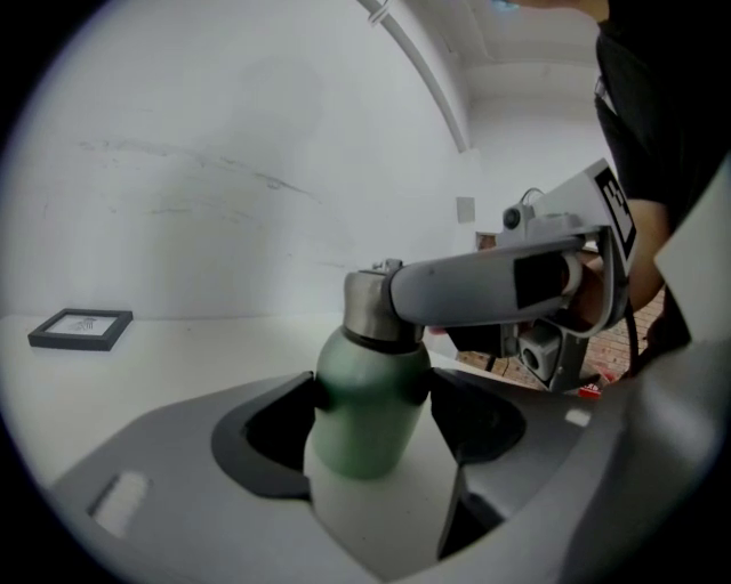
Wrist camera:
(1) The bottle located at (368, 406) is it farther from camera than the spot at pixel (496, 396)?
[A] No [B] Yes
Solution: B
(2) How far is the spot at pixel (257, 392) from where the picture was taken?
[A] 7.0 cm [B] 15.1 cm
Solution: A
(3) depth from camera for the spot at pixel (334, 388)
[A] 17.3 cm [B] 9.2 cm
Solution: B
(4) Depth to the spot at pixel (361, 154), please.
[A] 20.5 cm [B] 90.8 cm [C] 43.2 cm
Solution: C
(5) Measure how far the bottle located at (368, 406) and the spot at pixel (496, 396) are from each other.
[A] 6.8 cm [B] 29.9 cm [C] 14.2 cm [D] 3.2 cm
Solution: A
